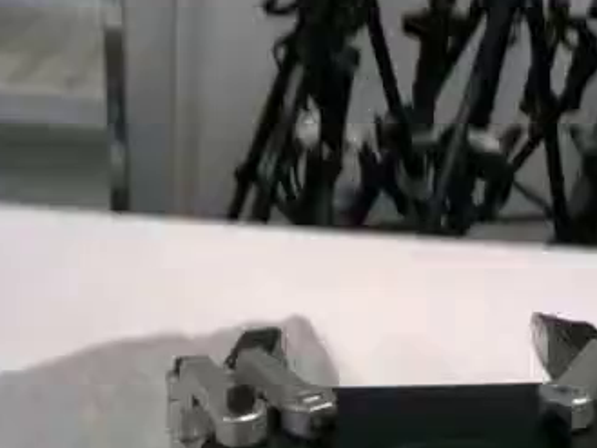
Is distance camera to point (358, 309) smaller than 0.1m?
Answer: No.
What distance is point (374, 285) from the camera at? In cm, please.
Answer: Approx. 33.0cm.
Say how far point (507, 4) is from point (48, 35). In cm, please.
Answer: Approx. 66.2cm.
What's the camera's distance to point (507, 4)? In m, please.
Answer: Approx. 0.832m.
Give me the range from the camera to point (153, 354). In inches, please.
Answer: Approx. 10.8in.
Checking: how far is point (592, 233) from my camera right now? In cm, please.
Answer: Approx. 98.9cm.
